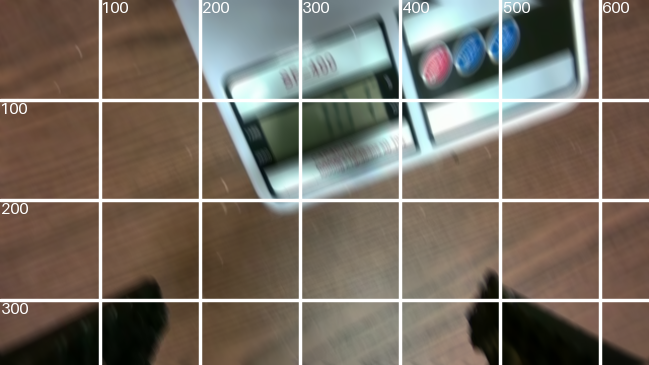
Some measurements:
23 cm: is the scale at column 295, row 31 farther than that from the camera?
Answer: No.
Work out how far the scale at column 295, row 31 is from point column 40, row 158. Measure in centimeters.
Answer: 13.6 cm.
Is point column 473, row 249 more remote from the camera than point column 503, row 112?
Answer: Yes.
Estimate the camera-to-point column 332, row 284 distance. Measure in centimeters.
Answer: 17.1 cm.
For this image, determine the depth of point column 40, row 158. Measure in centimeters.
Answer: 15.5 cm.
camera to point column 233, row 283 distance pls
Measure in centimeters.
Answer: 16.9 cm.
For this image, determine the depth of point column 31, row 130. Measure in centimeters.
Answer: 15.2 cm.
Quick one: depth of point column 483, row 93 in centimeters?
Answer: 14.0 cm.
